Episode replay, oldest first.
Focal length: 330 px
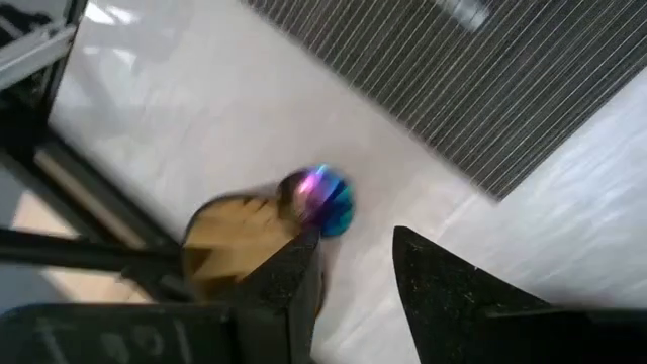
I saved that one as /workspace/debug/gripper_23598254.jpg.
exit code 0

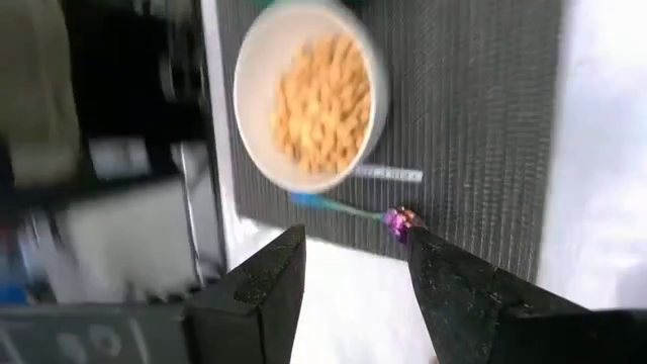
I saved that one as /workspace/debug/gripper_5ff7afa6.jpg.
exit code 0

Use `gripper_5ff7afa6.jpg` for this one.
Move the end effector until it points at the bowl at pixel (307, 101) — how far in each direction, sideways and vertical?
Move the gripper 3.1 centimetres left and 2.1 centimetres up.
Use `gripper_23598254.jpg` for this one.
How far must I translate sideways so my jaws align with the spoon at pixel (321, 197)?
Close to 1.6 centimetres left.
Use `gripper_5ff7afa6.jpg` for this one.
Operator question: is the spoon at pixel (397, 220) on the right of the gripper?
Yes
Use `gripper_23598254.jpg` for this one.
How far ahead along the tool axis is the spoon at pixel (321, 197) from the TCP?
Close to 16.4 centimetres.
